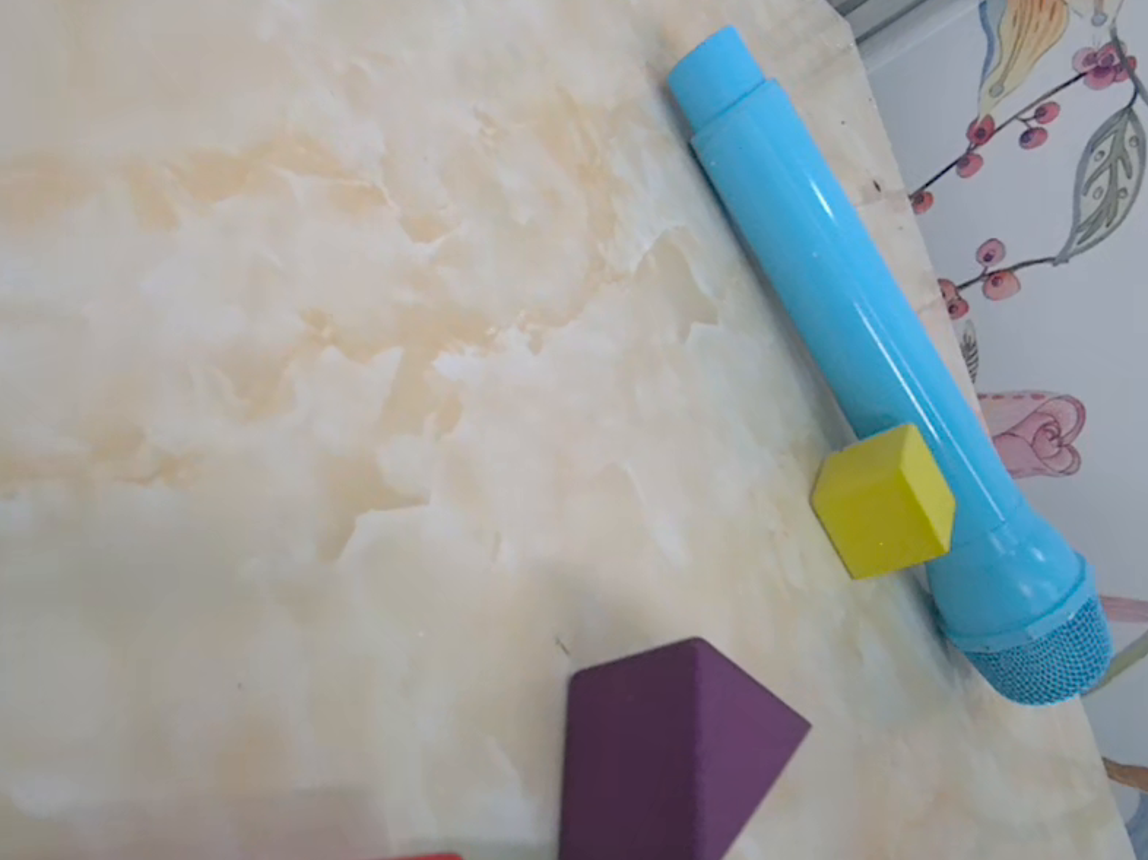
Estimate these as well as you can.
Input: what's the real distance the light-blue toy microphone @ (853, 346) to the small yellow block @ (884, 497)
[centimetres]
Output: 5.0
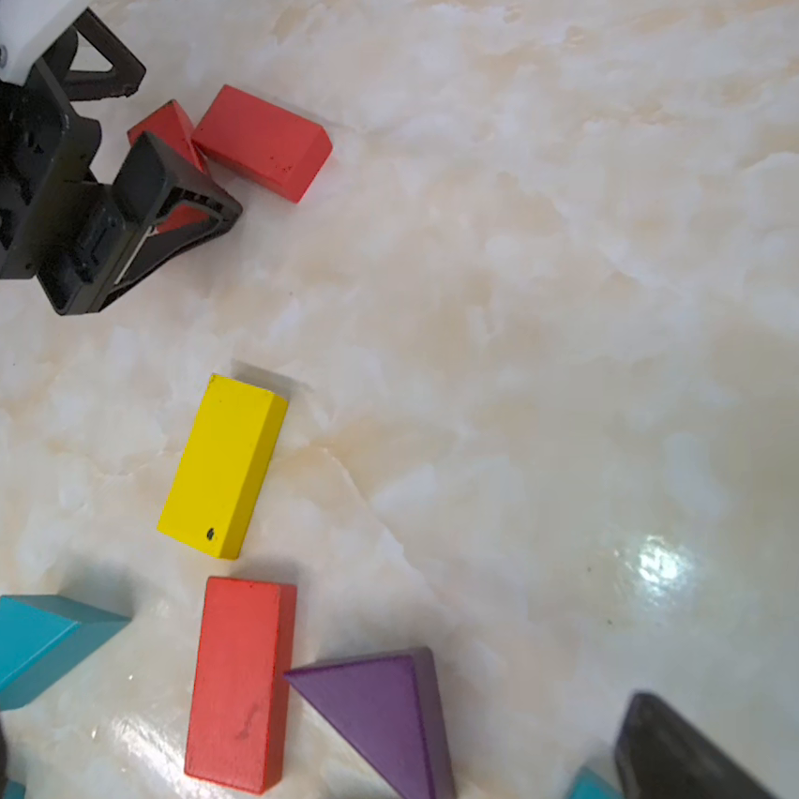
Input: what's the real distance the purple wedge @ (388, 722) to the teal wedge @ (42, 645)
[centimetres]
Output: 13.0
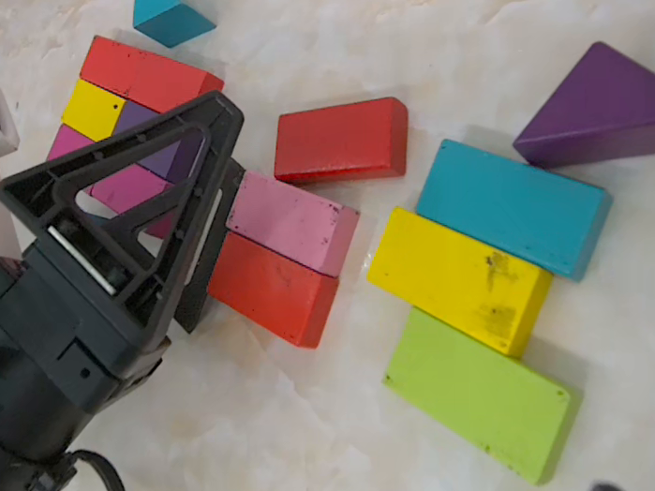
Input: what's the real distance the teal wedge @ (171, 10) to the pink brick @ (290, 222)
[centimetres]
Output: 14.4
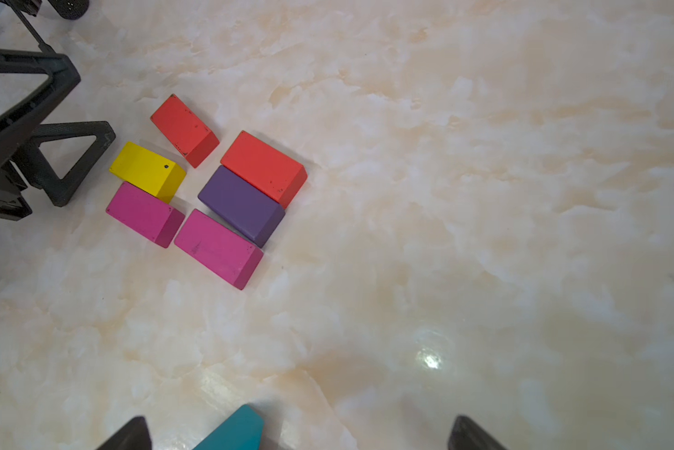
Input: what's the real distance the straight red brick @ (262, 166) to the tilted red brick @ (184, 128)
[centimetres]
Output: 8.2
